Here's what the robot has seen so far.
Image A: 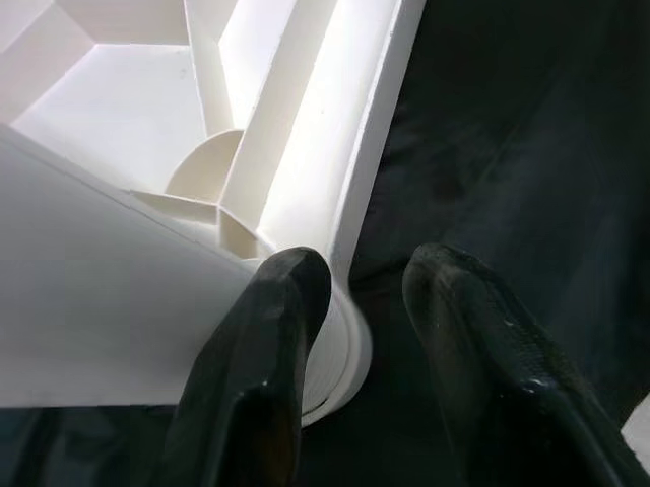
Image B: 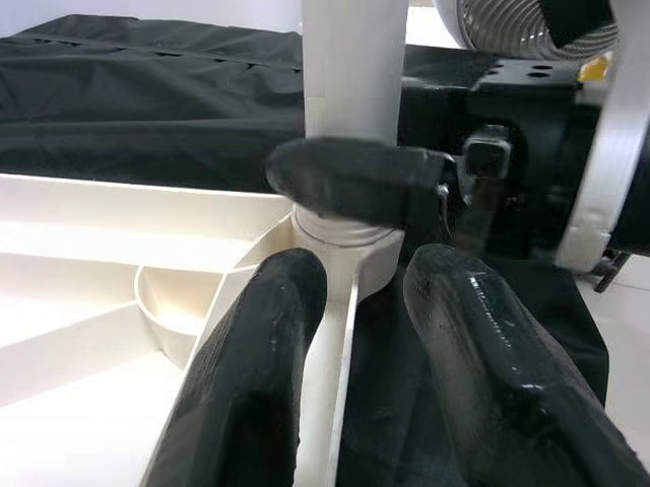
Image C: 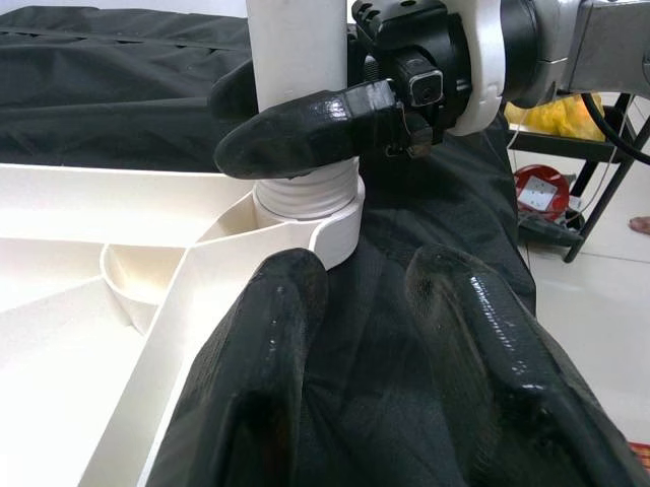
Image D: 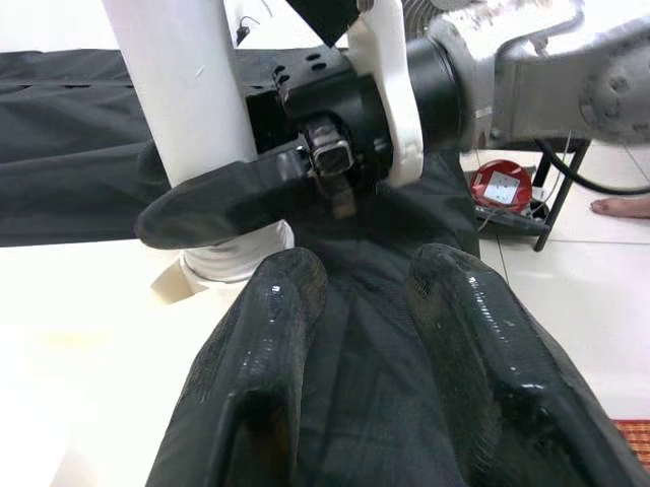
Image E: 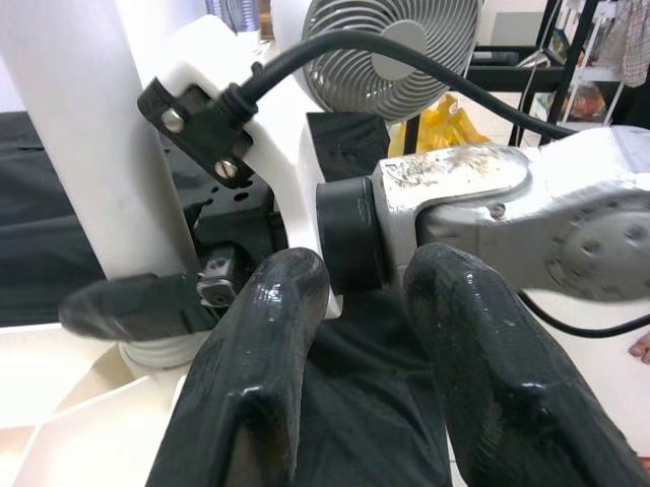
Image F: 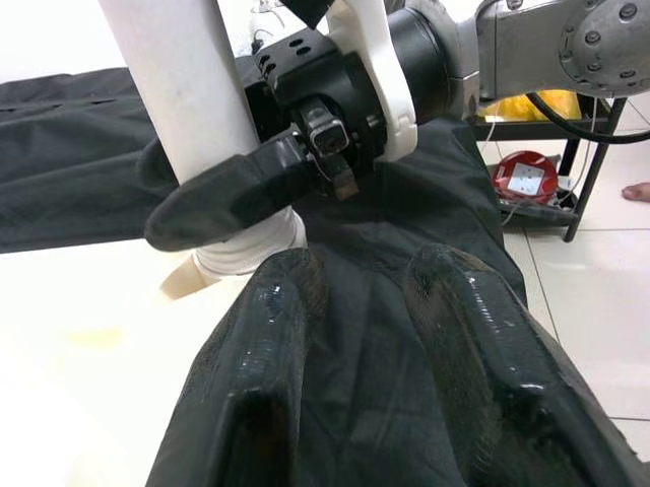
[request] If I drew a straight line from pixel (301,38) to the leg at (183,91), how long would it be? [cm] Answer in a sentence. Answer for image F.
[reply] The actual distance between pixel (301,38) and the leg at (183,91) is close to 5 cm.
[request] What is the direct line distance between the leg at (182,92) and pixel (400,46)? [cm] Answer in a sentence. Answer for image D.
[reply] The straight-line distance between the leg at (182,92) and pixel (400,46) is 8 cm.
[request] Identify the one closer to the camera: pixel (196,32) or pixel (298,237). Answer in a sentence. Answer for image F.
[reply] Checking pixel (196,32) against pixel (298,237), the one with less depth is pixel (196,32).
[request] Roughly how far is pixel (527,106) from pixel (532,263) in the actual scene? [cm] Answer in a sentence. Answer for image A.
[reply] The straight-line distance between pixel (527,106) and pixel (532,263) is 7 cm.
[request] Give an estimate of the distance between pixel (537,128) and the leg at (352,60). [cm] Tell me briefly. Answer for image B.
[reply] Straight-line distance, pixel (537,128) to the leg at (352,60): 6 cm.
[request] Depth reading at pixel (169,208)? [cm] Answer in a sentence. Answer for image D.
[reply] Looking through the camera, pixel (169,208) is about 15 cm away.
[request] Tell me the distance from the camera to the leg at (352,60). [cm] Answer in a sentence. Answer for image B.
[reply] The leg at (352,60) is at a depth of 13 cm.
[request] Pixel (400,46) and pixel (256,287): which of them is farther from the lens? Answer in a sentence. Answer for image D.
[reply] From the camera's viewpoint, the farther of pixel (400,46) and pixel (256,287) is pixel (400,46).
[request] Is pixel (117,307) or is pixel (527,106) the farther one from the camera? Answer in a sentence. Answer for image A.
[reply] Of pixel (117,307) and pixel (527,106), the more distant from the viewpoint is pixel (527,106).
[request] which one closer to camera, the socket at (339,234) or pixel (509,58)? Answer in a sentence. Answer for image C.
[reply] Of pixel (509,58) and the socket at (339,234), the one nearer the lens is pixel (509,58).
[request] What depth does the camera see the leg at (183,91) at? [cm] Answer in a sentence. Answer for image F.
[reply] The camera sees the leg at (183,91) at a depth of 14 cm.
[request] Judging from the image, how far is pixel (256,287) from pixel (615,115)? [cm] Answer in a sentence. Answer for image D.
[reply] Measured point to point, pixel (256,287) and pixel (615,115) are 15 cm apart.
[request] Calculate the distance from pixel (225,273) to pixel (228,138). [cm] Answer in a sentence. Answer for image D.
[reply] From pixel (225,273) to pixel (228,138) it is 6 cm.
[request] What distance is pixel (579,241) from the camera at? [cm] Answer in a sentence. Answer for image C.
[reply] Pixel (579,241) sits 105 cm from the camera.
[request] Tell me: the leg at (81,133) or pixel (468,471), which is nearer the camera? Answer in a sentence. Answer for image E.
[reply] Between the leg at (81,133) and pixel (468,471), the lens is nearest to pixel (468,471).
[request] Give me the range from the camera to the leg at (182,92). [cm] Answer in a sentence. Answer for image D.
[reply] The depth of the leg at (182,92) is 14 cm.
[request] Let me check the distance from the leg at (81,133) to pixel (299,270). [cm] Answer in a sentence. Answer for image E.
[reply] As the crow flies, the leg at (81,133) to pixel (299,270) is 9 cm.
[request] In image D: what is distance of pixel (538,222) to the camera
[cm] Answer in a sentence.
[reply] Along the camera's viewing axis, pixel (538,222) is 102 cm out.
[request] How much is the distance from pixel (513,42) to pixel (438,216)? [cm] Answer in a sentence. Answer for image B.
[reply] From pixel (513,42) to pixel (438,216) it is 49 cm.
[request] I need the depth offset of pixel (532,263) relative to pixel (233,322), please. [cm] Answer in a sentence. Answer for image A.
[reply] From the camera, pixel (532,263) is more distant than pixel (233,322) by 9 cm.
